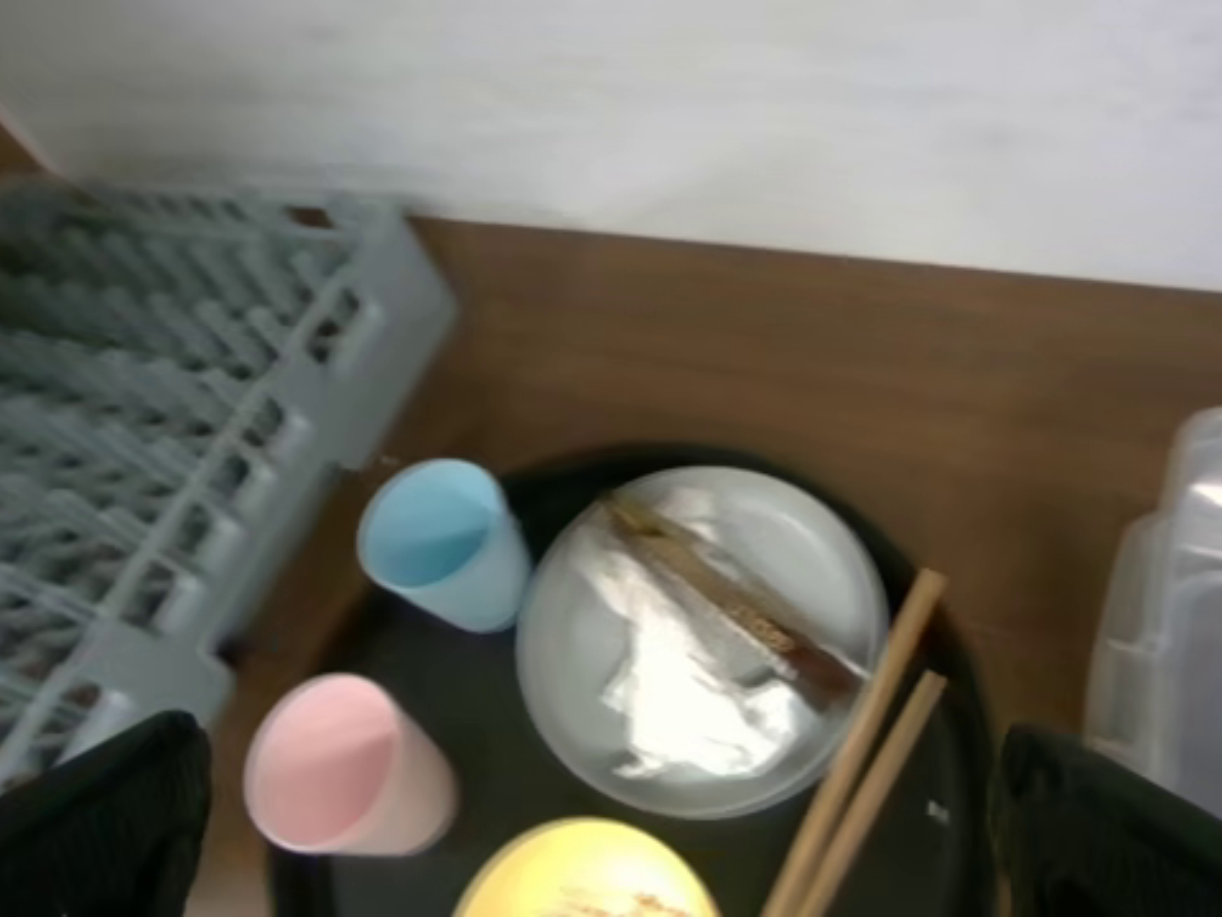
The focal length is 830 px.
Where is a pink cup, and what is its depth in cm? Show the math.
Location: (352, 785)
Edges: (248, 765), (446, 765)
Size in the image = 446 - 248 = 198 px
Physical size: about 9.1 cm
Depth = focal length * physical size / size in the image = 830 * 9.1 / 198 = 38.1 cm
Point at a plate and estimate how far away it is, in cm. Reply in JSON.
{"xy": [793, 543], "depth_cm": 44.4}
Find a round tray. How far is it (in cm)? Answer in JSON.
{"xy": [446, 671], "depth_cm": 47.2}
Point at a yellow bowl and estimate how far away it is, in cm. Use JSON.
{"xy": [584, 867], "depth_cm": 36.7}
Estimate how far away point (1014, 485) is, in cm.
44.4
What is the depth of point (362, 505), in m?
0.563
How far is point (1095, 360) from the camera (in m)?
0.470
